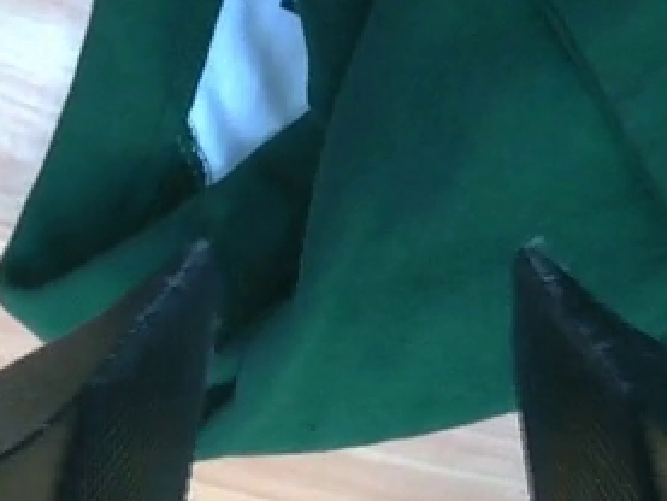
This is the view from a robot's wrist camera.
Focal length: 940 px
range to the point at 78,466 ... 8.6 cm
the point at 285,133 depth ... 18.6 cm
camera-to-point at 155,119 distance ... 18.7 cm
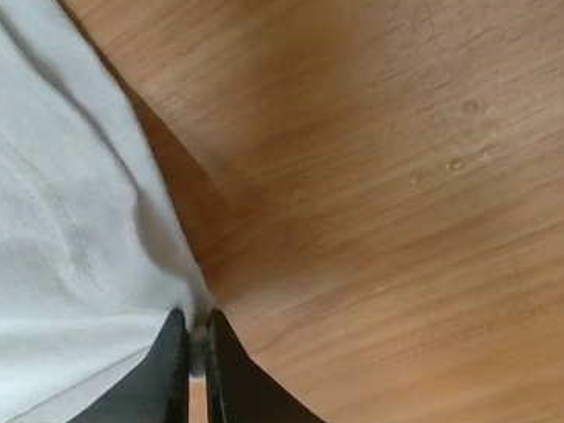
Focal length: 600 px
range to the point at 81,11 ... 12.4 cm
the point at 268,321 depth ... 15.7 cm
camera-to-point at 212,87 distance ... 13.0 cm
